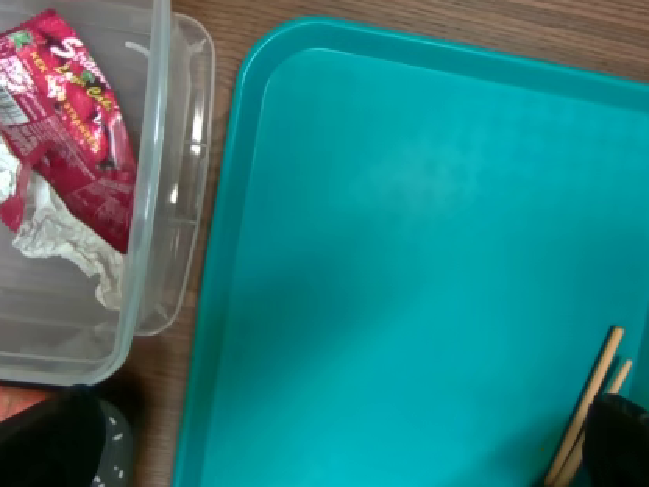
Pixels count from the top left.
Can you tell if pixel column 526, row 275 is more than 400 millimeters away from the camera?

No

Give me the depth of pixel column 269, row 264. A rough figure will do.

318 millimeters

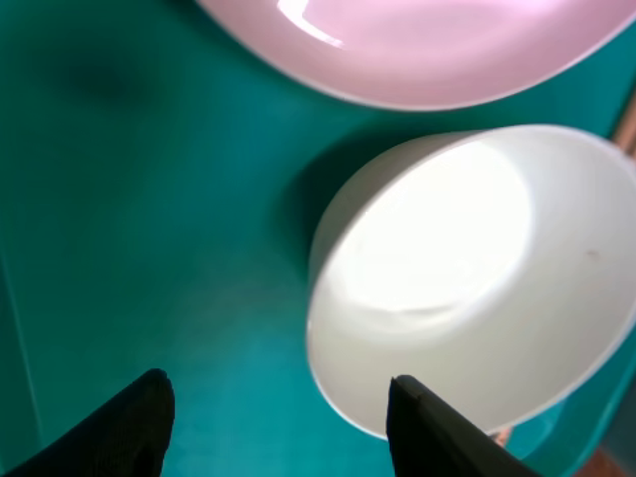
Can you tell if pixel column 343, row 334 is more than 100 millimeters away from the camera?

Yes

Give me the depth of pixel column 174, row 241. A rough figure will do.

160 millimeters

